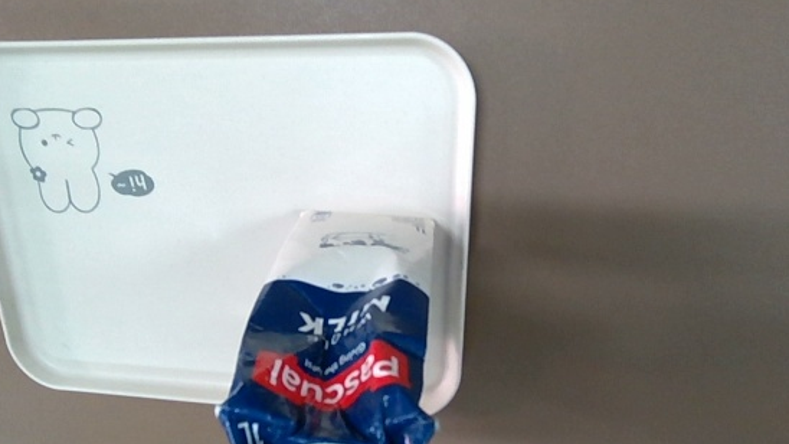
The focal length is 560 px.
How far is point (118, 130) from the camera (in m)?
0.325
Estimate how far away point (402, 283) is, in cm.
17.9
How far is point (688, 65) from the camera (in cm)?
27.2
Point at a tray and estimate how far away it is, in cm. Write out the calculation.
Position in the image: (143, 172)
Opposite edges: (212, 38), (212, 402)
Span in the image = 402 − 38 = 364 px
Physical span ≈ 22.3 cm
Distance = focal length × physical span ÷ span in the image = 560 × 22.3 ÷ 364 = 34.3 cm
